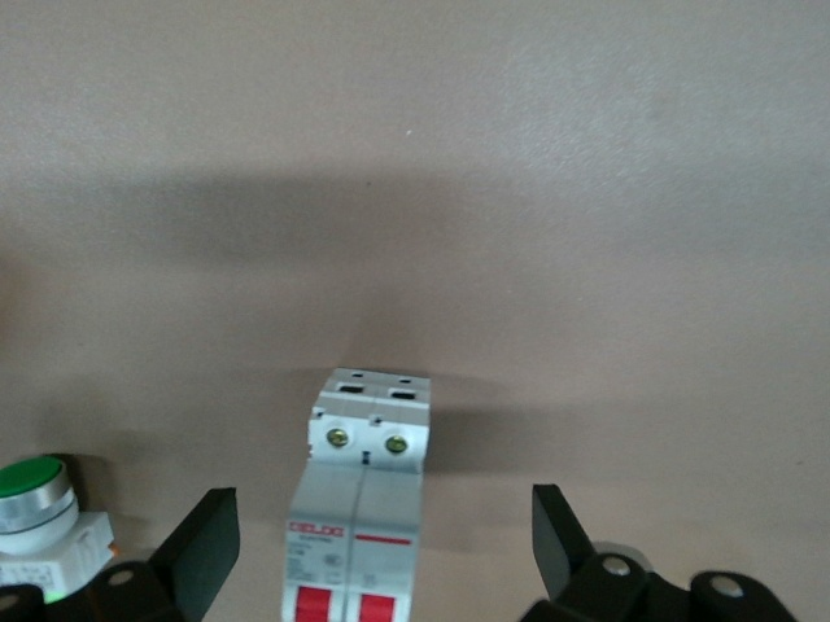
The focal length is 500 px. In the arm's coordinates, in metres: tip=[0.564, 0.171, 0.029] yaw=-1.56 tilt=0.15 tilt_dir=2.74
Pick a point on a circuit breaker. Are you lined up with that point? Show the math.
Circuit breaker: pixel (361, 506)
Where the gripper would land: (385, 495)
Gap right in the image ≈ -0.005 m
Gap up in the image ≈ 0.008 m (as if seen from straight overhead; perspective puts the point's pixel below the landing spot)
Image right, in the arm's axes = (cos(yaw), sin(yaw)) = (cos(-1.56), sin(-1.56)) = (0.011, -1.000)
Image up, in the arm's axes = (-sin(yaw), cos(yaw)) = (1.000, 0.011)
Move = gap right × image right + gap up × image up = -0.005 × (0.011, -1.000) + 0.008 × (1.000, 0.011) = (0.008, 0.005) m
Target = tip + move = (0.564, 0.171) + (0.008, 0.005) = (0.572, 0.176) m
Distance to move = √(0.008² + 0.005²) = 0.009 m
Lined up (within 0.02 m)? 0.009 < 0.02, so yes
